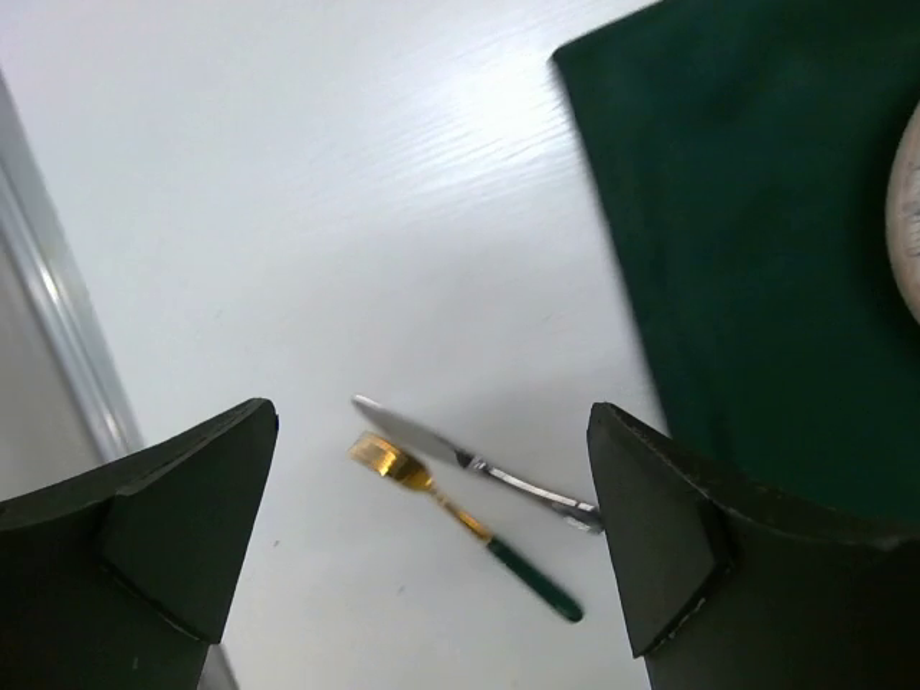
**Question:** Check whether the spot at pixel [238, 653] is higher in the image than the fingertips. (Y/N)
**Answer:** N

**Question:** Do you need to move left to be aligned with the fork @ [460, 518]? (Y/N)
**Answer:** N

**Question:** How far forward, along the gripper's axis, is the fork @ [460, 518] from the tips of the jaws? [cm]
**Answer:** 7.2 cm

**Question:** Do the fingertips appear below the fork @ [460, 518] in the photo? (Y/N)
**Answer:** N

